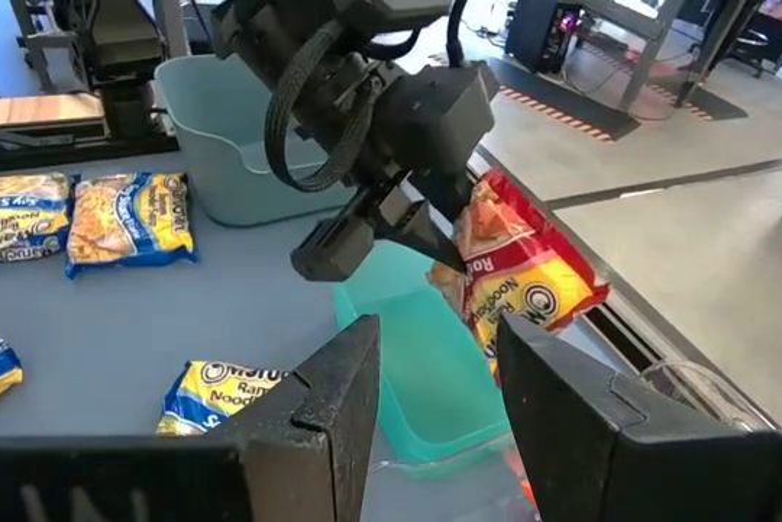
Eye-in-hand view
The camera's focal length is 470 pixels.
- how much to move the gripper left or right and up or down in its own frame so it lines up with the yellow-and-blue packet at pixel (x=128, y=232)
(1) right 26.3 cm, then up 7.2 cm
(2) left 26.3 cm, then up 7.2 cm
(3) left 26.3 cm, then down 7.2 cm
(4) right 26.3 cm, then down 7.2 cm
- 3
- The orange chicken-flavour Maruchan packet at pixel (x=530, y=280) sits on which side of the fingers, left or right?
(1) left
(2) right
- 2
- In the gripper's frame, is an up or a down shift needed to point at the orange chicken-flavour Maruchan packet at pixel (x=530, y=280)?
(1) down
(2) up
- 1
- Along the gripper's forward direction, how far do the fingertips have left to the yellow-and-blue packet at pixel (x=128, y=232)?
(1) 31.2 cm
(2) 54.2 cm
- 1
